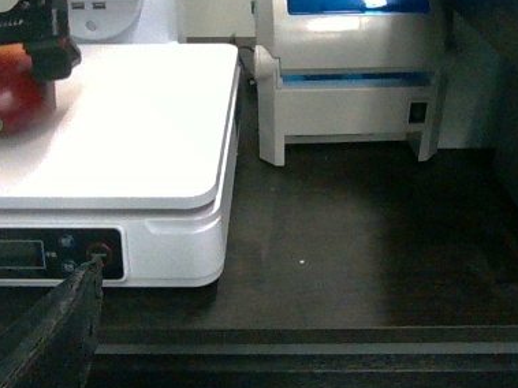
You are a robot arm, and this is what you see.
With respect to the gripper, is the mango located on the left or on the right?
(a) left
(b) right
a

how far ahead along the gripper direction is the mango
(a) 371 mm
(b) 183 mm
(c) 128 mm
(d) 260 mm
d

